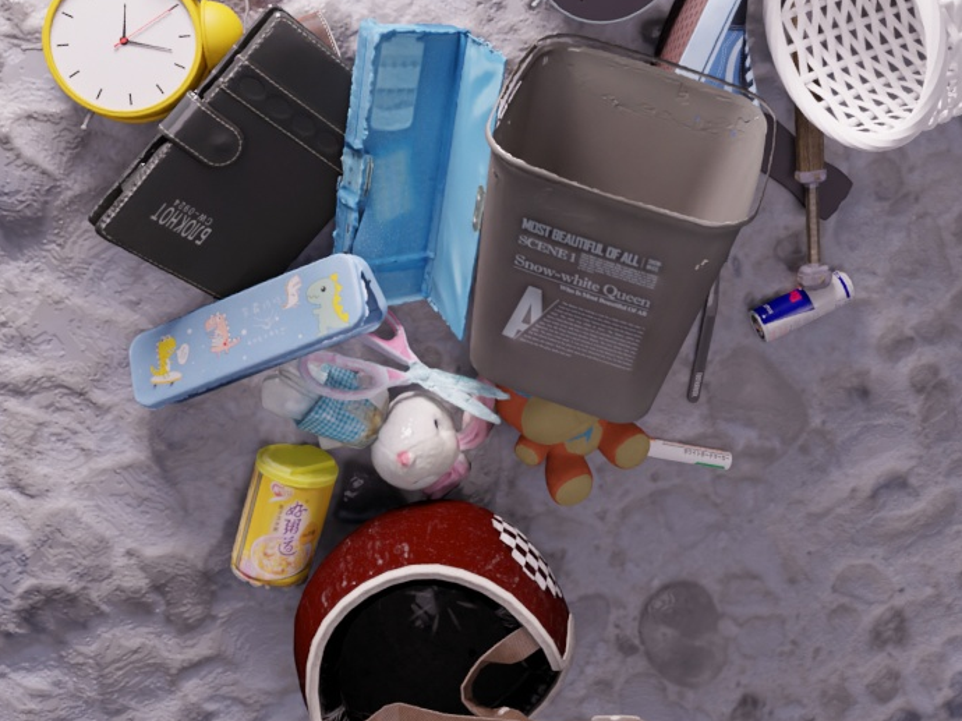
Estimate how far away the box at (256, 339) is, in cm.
97.4
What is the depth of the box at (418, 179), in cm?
97.3
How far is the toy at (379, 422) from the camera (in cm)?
104.1
